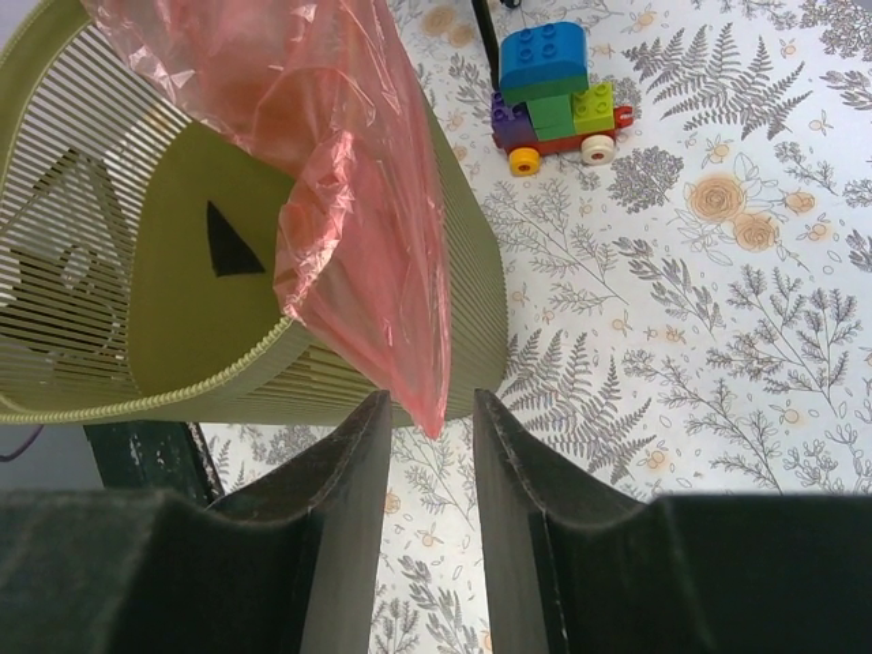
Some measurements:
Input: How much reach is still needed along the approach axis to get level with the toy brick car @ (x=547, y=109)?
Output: Approximately 325 millimeters.
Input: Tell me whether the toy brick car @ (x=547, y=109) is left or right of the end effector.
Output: Right.
